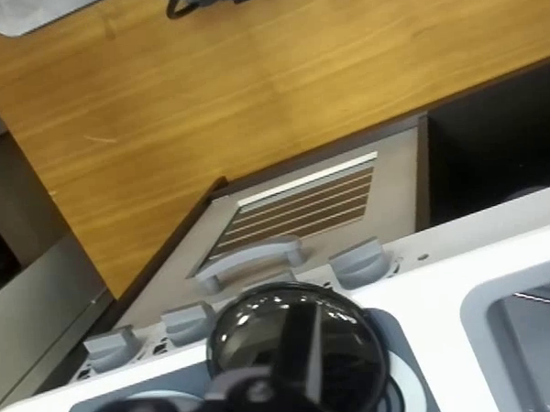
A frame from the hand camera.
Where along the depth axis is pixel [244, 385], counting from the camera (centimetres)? 11.7cm.
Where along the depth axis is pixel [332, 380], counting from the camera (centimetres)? 43.5cm.
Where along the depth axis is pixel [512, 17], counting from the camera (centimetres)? 82.2cm.
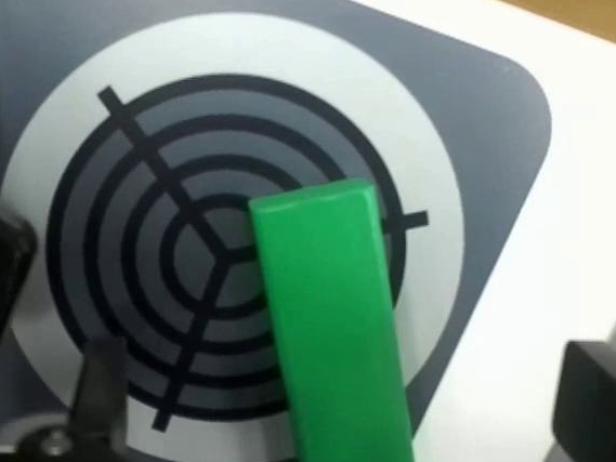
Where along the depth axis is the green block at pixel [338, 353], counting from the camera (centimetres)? 19.2cm.
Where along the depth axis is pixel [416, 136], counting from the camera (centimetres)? 20.0cm.
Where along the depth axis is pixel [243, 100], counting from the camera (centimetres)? 19.3cm.
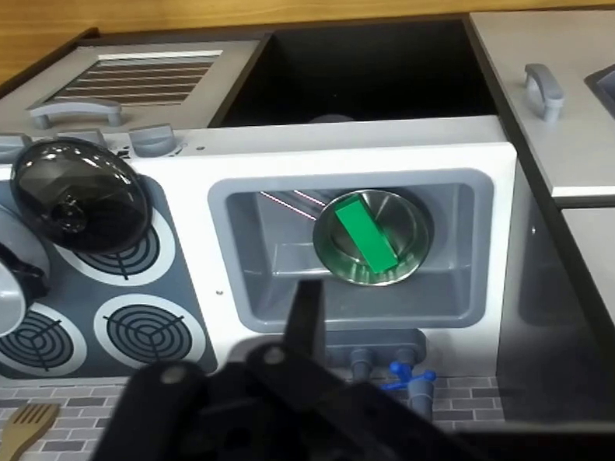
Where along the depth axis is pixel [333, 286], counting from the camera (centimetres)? 63.0cm.
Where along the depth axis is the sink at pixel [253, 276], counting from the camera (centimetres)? 59.9cm.
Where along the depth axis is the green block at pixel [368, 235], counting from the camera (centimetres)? 59.3cm.
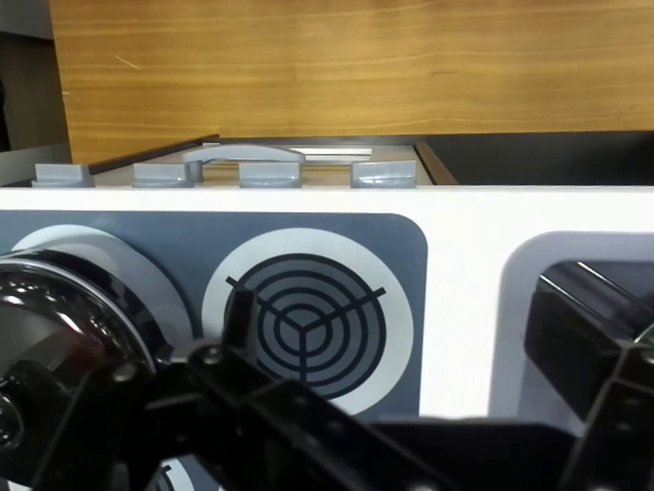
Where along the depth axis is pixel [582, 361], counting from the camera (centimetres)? 13.4cm.
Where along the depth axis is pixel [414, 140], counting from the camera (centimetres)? 67.0cm.
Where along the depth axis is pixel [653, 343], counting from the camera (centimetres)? 30.9cm.
